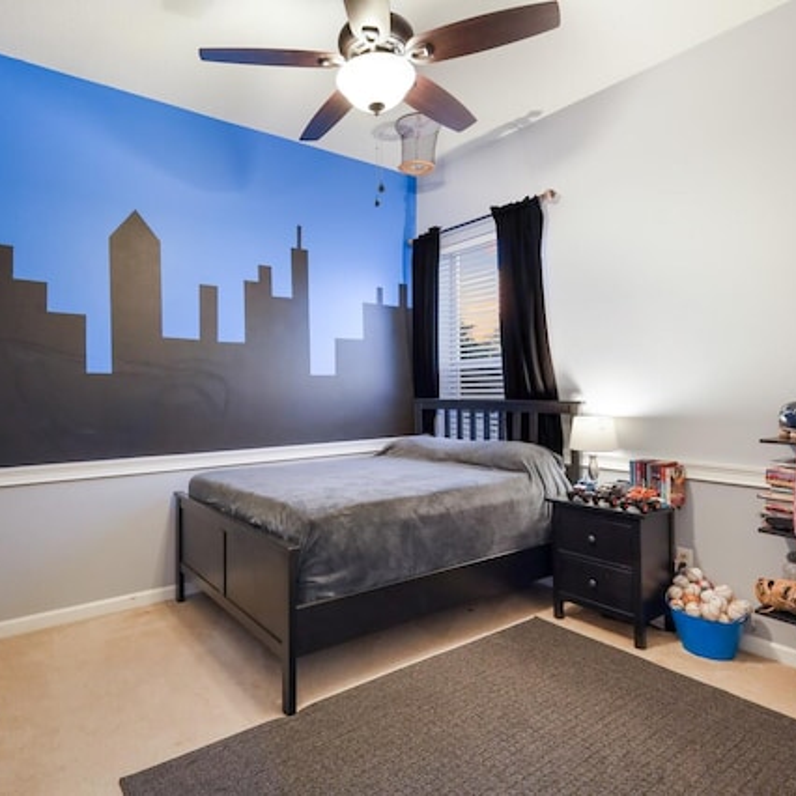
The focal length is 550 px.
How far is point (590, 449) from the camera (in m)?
3.029
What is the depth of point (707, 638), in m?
2.518
